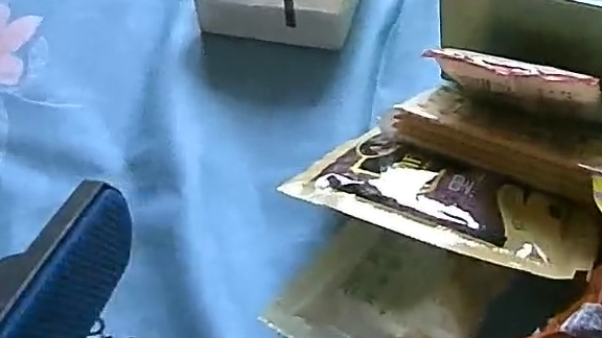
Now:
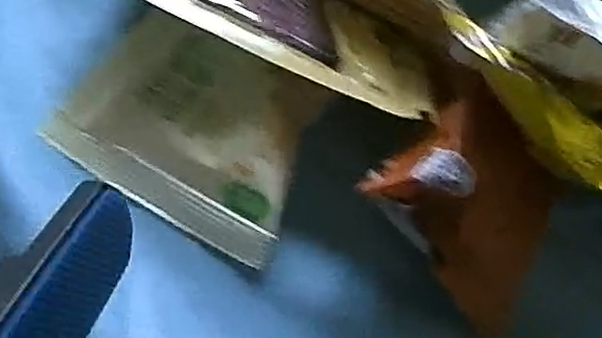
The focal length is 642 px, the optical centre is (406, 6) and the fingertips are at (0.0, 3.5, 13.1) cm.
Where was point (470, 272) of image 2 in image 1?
out of view
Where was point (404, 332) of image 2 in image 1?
out of view
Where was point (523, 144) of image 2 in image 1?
out of view
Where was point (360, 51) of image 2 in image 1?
[527, 227]
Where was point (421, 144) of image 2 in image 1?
[577, 300]
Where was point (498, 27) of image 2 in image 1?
out of view
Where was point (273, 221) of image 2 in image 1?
out of view
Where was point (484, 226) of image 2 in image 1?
out of view
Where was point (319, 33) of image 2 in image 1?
[489, 217]
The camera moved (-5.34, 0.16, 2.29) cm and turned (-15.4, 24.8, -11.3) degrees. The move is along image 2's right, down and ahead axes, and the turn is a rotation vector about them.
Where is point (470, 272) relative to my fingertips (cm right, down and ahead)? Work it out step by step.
Match in image 1: out of view, so can't triangulate
Depth by eye: about 18.7 cm
Right of the camera: about 2.0 cm
Down from the camera: about 8.3 cm
Offset = (right, down, depth) - fingertips = (2.0, 8.3, 18.7) - (0.0, 3.5, 13.1) = (2.0, 4.8, 5.6) cm
Between the fingers? no
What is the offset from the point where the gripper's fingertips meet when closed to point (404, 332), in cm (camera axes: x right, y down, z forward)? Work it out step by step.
Match in image 1: out of view, so can't triangulate
Depth by eye: about 19.3 cm
Right of the camera: about -0.1 cm
Down from the camera: about 10.8 cm
Offset = (right, down, depth) - fingertips = (-0.1, 10.8, 19.3) - (0.0, 3.5, 13.1) = (-0.1, 7.3, 6.2) cm
Between the fingers? no
